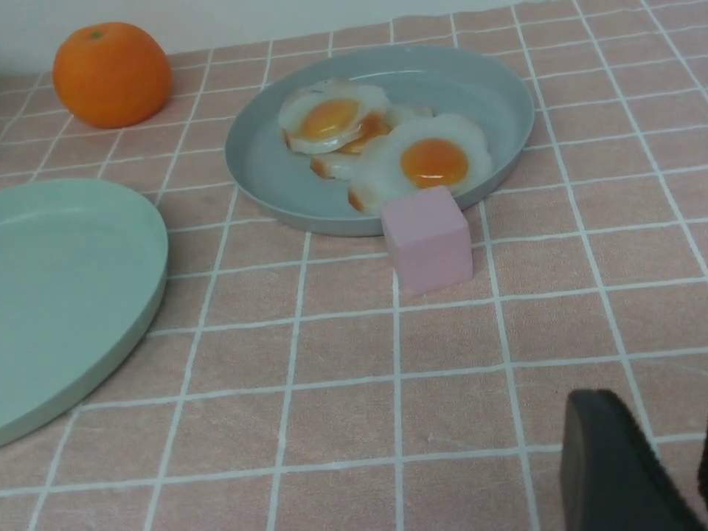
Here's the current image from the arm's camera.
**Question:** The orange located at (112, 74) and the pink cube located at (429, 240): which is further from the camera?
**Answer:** orange

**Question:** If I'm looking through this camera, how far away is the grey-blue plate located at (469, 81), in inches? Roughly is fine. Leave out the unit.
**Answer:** 18

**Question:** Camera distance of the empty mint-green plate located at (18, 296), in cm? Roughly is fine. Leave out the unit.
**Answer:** 36

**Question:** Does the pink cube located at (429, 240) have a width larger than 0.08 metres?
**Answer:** no

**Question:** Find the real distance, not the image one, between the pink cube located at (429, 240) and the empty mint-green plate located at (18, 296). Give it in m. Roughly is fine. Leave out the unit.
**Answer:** 0.23

